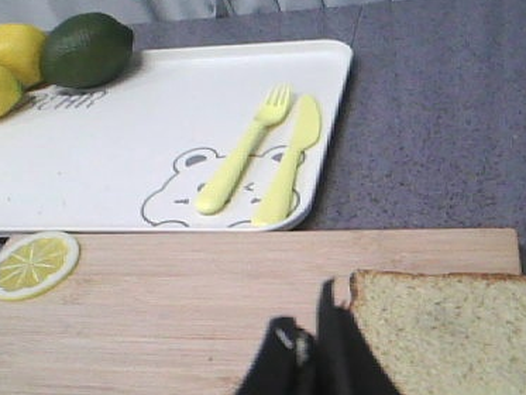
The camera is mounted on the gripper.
Prompt: Tell me if the yellow fork at (x=241, y=153) is further right than the fingers.
Response: No.

Prompt: Project the fingertip-to-yellow fork at (x=241, y=153) vector onto the approach axis: how long is it?
Response: Only counting the approach direction, the yellow fork at (x=241, y=153) is forward of the fingertip plane by 393 millimetres.

